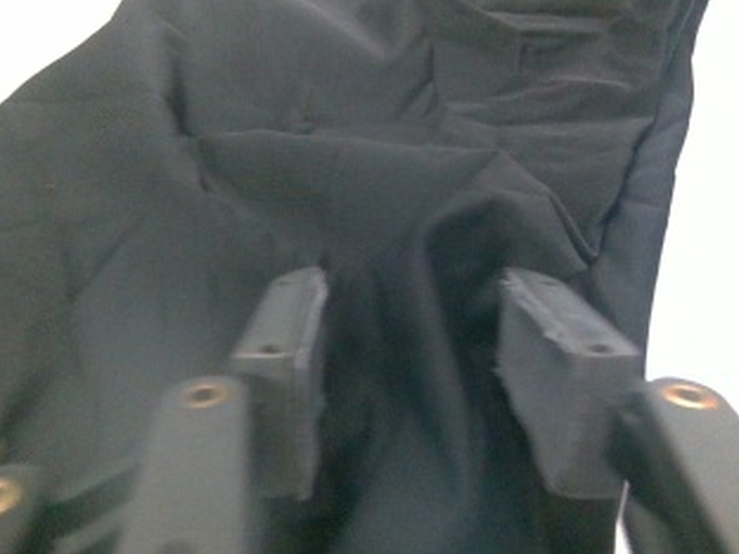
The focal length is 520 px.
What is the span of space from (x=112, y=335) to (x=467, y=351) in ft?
0.331

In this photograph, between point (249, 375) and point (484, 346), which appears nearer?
point (249, 375)

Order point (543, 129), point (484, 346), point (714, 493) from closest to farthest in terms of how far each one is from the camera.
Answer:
point (714, 493) < point (484, 346) < point (543, 129)

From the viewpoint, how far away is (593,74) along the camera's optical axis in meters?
0.173

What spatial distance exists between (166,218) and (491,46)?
0.407ft

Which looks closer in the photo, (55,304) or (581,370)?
(581,370)

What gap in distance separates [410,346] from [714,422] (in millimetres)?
77

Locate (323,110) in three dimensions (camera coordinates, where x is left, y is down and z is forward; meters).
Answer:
(0.015, -0.056, 0.172)

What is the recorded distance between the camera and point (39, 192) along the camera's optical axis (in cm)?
16.5

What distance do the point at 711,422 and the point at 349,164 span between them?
11.7 cm

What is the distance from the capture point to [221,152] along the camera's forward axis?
0.165 meters

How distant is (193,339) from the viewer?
14.0cm

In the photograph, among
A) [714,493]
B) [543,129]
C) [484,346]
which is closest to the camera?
[714,493]

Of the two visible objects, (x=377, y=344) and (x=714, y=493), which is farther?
(x=377, y=344)

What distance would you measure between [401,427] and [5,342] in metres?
0.122

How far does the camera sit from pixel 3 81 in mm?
189

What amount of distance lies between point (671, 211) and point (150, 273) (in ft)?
0.489

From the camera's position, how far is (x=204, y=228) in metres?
0.159

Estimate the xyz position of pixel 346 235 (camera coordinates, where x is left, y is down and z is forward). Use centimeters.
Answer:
(0.7, -1.2, 15.4)

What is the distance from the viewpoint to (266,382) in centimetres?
7.3

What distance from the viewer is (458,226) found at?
14.7 centimetres

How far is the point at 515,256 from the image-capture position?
0.144 m

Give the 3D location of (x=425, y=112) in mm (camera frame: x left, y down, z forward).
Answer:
(-19, -55, 173)
